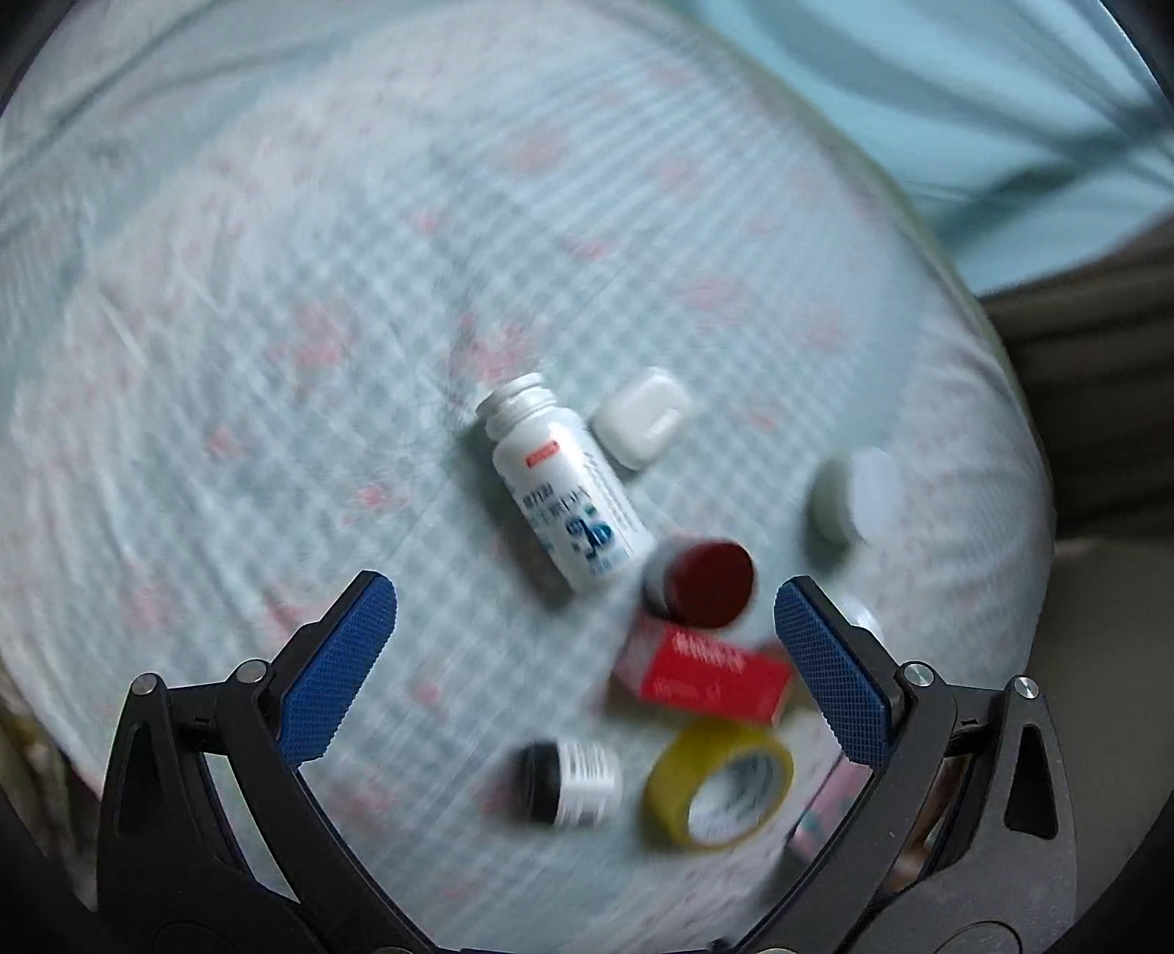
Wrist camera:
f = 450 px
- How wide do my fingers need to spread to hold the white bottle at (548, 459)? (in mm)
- ~47 millimetres.
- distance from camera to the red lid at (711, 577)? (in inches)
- ~8.9 inches.
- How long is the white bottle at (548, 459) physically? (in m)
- ~0.107 metres.
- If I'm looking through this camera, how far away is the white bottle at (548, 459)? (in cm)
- ~20.9 centimetres.
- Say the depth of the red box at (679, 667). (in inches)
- ~8.3 inches.
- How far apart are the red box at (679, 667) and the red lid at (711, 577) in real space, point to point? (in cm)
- ~5.0 centimetres.
